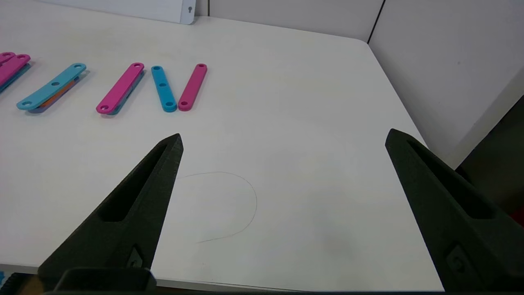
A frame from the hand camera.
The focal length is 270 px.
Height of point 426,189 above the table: 15.3 centimetres
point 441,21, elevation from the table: 11.5 centimetres
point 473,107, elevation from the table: 5.5 centimetres
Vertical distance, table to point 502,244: 16.2 centimetres
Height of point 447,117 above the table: 1.8 centimetres
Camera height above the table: 22.0 centimetres
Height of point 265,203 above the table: 0.0 centimetres
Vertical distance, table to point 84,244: 14.8 centimetres
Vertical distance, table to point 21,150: 0.0 centimetres
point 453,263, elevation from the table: 14.8 centimetres
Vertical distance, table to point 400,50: 3.7 centimetres
